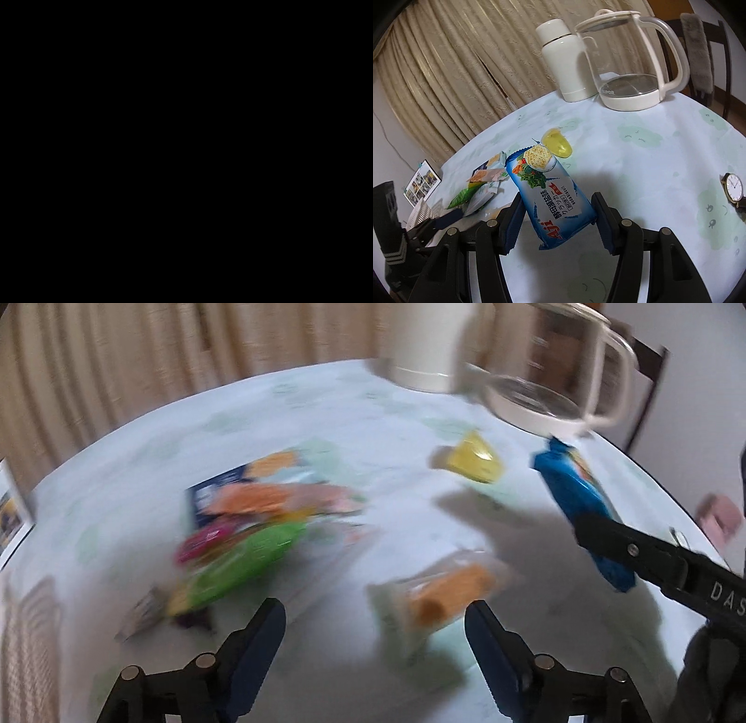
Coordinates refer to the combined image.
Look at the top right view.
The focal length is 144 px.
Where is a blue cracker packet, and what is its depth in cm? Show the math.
Position in the image: (550, 191)
Opposite edges: (525, 205), (571, 178)
Size in pixels = sqrt((571 - 525)^2 + (205 - 178)^2) = 53 px
Real size ≈ 4.1 cm
Distance = focal length * real size / size in pixels = 144 * 4.1 / 53 = 11.1 cm
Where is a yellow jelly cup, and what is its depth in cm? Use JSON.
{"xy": [557, 143], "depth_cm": 22.0}
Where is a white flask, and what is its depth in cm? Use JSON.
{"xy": [564, 60], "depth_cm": 29.7}
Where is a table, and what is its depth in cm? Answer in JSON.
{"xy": [641, 163], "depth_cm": 14.9}
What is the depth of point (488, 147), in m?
0.451
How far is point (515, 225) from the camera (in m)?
0.085
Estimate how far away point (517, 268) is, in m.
0.122
